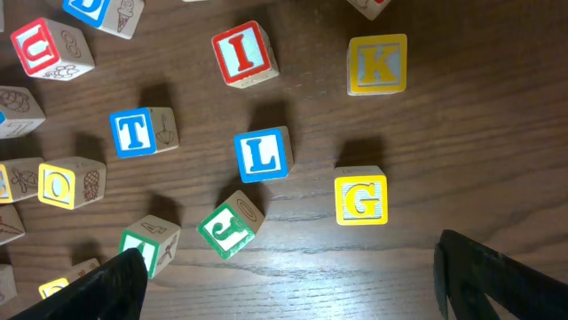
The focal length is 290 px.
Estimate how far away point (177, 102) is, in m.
0.212
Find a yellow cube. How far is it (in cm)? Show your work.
Position in the image: (377, 52)
Edges: (347, 64), (406, 64)
Apparent size = 406 - 347 = 59 px
True size ~ 3.1 cm
Depth = focal length * true size / apparent size = 290 * 3.1 / 59 = 15.2 cm
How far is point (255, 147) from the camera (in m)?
0.177
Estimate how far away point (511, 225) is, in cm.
18.8
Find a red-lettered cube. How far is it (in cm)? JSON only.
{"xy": [50, 44], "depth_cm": 18.9}
